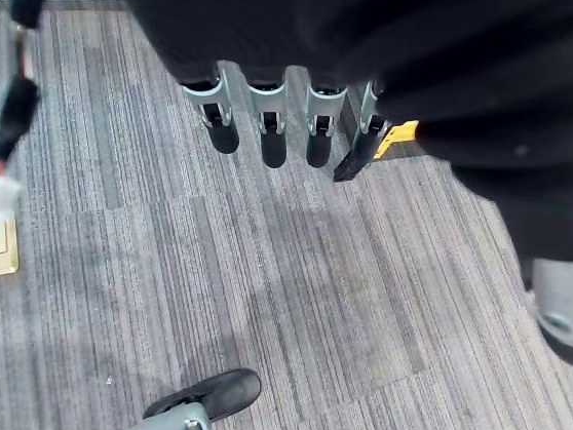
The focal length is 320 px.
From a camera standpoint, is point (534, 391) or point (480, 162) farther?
point (534, 391)

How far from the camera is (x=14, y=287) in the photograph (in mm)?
509

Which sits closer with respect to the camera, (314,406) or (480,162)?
(480,162)

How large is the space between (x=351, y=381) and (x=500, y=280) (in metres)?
0.401

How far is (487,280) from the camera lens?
68.3 cm

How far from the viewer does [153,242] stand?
0.580m

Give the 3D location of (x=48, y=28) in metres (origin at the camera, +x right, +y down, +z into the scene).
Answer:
(-0.467, -0.367, 0.665)

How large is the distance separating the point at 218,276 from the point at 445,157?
533 mm

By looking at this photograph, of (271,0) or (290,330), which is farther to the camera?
(290,330)

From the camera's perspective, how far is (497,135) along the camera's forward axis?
2.61 inches

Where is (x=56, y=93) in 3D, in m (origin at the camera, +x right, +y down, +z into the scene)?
(-0.429, -0.226, 0.629)

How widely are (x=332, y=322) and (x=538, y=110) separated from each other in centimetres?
58.9

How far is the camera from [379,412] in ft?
1.870

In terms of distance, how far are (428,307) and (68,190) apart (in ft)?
2.339

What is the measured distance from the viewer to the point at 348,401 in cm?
56.5

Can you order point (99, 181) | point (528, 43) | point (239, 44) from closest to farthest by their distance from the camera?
1. point (528, 43)
2. point (239, 44)
3. point (99, 181)

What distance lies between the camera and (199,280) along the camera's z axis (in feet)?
1.883

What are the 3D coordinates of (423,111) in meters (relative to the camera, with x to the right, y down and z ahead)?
(0.029, -0.022, 0.069)

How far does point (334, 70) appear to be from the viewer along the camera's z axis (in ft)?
0.247

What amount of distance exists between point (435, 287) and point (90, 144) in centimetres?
73.2

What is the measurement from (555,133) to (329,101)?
0.102 meters

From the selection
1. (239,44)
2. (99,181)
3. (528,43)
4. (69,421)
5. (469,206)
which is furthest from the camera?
(469,206)

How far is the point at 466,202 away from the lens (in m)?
0.736
